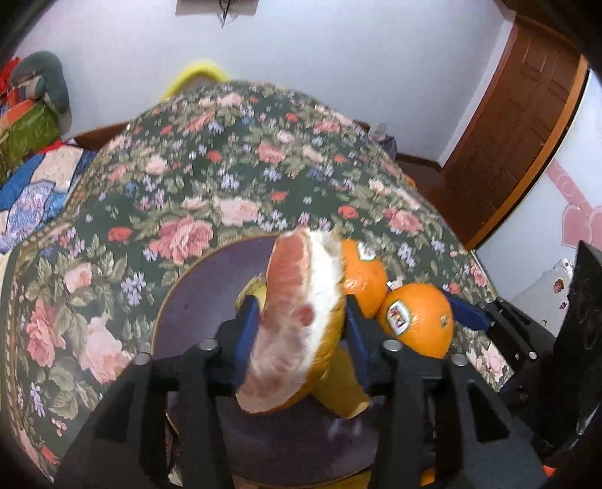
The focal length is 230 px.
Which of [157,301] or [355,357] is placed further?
[157,301]

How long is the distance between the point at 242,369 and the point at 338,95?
5.079ft

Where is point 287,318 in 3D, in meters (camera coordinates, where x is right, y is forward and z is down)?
(-0.007, 0.106, 0.036)

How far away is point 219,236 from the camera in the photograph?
0.206 metres

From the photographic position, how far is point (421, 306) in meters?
0.122

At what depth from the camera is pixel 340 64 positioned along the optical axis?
1064 mm

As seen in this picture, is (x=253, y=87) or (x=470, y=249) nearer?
(x=253, y=87)

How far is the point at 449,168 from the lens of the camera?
1.798 metres

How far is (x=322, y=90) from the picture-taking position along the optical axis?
1.193 m

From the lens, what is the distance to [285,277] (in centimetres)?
11.4

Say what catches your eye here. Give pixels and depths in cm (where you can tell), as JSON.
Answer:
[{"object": "banana", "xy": [339, 388], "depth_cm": 11.1}, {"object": "wooden door", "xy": [519, 124]}, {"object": "pomelo wedge", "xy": [297, 331], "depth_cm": 10.1}, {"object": "dark round plate", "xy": [199, 293], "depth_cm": 15.1}]

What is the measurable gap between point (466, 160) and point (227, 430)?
2275 mm

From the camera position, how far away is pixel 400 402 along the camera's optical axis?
0.049m

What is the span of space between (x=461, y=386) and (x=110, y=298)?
210 millimetres

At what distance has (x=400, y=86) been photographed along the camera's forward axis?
1.235 m

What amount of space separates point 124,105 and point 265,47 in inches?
33.47

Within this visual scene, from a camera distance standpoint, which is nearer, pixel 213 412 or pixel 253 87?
pixel 213 412

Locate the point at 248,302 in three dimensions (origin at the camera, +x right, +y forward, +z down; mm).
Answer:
(-26, 109, 29)
